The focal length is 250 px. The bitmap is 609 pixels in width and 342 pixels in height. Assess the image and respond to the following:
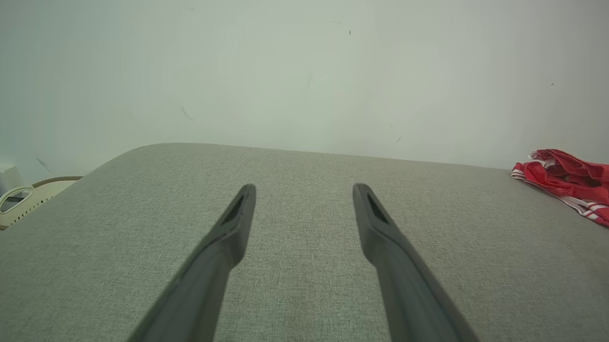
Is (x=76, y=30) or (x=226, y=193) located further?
(x=76, y=30)

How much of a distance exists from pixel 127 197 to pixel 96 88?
45.7 centimetres

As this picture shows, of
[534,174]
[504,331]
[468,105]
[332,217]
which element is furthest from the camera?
[468,105]

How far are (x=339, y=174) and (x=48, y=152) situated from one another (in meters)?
0.80

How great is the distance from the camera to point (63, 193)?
31.4cm

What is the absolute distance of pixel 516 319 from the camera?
0.20 m

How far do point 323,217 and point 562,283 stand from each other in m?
0.26

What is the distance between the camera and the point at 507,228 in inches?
11.99

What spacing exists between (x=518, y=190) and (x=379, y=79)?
35.8 cm

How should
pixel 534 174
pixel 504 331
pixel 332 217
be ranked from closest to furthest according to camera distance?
pixel 504 331 < pixel 332 217 < pixel 534 174

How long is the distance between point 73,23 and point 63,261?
59.5cm

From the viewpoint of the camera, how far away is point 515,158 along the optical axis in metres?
0.68

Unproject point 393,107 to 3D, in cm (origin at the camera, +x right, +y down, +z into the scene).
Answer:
(22.0, -15.8, 60.8)

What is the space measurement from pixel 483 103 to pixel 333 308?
661 millimetres

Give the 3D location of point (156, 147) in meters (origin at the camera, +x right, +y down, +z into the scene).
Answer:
(-0.281, -0.043, 0.448)

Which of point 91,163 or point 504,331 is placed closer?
point 504,331

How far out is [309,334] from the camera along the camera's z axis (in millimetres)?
178

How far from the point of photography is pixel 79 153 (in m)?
0.63

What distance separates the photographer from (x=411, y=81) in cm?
58.2

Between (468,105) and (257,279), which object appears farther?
(468,105)

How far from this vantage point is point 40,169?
64.2 centimetres

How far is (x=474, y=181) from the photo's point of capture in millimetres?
425

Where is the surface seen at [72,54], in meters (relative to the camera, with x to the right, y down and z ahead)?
(-0.547, -0.276, 0.526)
